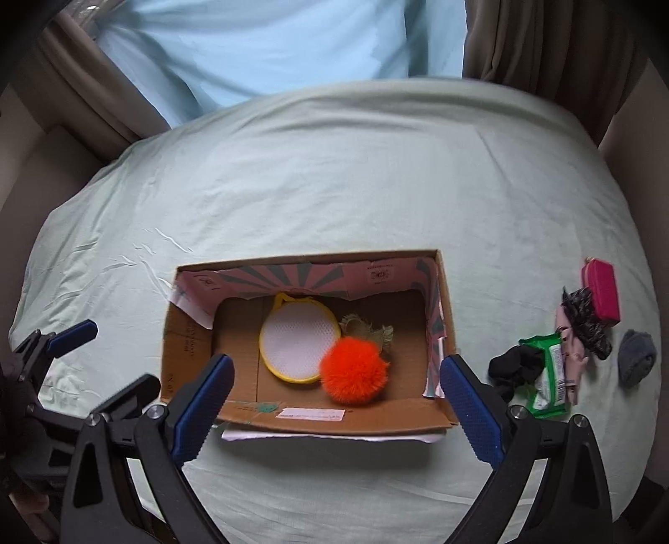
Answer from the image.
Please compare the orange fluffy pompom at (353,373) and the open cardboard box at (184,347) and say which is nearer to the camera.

The orange fluffy pompom is closer to the camera.

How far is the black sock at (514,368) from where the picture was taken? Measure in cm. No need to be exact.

It's roughly 22 cm from the lens.

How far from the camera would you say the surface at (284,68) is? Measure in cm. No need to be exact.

The camera is 59 cm from the surface at (284,68).

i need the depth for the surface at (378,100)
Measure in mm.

Depth: 410 mm.

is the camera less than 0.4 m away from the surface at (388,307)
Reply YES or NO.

YES

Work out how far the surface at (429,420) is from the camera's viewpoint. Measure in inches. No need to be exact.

It's roughly 7 in from the lens.

